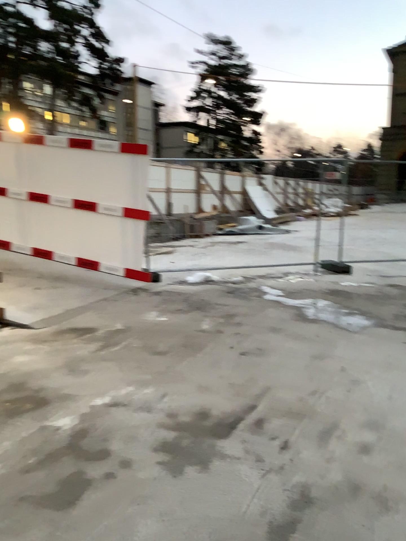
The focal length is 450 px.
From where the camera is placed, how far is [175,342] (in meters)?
4.29

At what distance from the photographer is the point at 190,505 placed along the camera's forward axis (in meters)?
2.11

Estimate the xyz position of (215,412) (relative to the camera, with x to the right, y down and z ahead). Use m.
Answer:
(0.09, 0.99, 3.00)

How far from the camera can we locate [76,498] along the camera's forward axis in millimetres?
2145

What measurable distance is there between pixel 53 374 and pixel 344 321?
9.95 feet

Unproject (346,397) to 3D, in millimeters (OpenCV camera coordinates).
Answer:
(1031, 947, 3201)

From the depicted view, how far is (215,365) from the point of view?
3.78 metres

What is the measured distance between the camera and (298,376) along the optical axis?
3551 millimetres

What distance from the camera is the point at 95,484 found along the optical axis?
2.25m

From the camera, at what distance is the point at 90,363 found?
3.78 meters

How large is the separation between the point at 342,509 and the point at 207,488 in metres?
0.65

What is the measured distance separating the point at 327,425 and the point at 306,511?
0.82 m

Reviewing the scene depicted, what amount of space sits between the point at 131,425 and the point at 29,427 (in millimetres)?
621

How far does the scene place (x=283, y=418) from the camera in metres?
2.92

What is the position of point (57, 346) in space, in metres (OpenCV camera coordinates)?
(-1.35, 0.76, 4.17)

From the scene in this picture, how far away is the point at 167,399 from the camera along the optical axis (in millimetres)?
3172
